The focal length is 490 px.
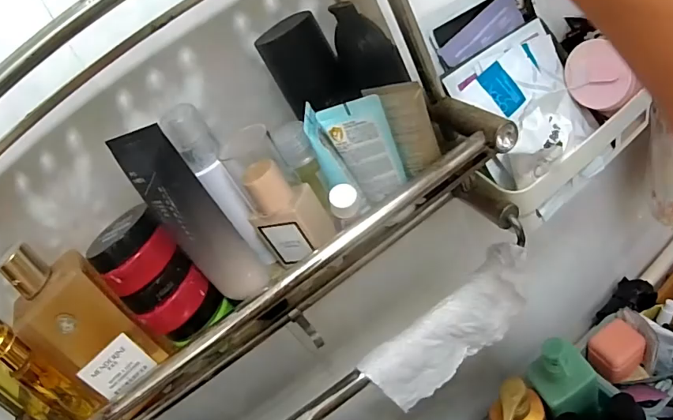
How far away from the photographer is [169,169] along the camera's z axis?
26.8 centimetres

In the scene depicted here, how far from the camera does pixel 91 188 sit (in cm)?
37.0

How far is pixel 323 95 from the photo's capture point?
0.363 metres

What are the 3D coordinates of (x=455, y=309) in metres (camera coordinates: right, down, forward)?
(0.101, 0.085, 0.400)

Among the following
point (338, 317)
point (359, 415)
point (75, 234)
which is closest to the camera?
point (75, 234)

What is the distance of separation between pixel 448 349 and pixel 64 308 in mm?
316

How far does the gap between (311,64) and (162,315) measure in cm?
21.5

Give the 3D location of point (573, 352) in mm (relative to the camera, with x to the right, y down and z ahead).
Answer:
(268, 165, 493)

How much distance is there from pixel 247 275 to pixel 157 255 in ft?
0.211

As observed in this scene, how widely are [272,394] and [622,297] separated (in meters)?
0.650

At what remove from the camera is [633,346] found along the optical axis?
607 millimetres

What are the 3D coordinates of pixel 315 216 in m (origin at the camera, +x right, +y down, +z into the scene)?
(-0.015, 0.005, 0.342)

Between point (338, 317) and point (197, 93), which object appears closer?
point (197, 93)

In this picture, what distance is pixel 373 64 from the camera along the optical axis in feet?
1.139

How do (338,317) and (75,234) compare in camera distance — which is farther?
(338,317)

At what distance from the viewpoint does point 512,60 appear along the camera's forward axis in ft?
1.459

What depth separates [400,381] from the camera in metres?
0.399

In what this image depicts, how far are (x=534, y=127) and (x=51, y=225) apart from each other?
420 millimetres

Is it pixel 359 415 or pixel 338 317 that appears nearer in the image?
pixel 338 317

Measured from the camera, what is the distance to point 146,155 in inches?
10.76

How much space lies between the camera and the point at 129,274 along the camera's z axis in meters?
0.302

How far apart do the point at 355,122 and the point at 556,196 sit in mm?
248

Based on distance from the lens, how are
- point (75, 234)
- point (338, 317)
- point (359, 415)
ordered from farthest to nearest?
point (359, 415), point (338, 317), point (75, 234)
